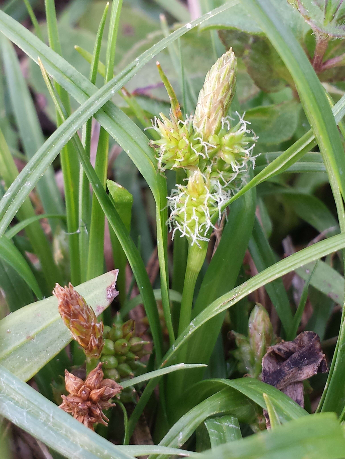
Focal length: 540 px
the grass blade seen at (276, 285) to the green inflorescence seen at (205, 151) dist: 3 cm
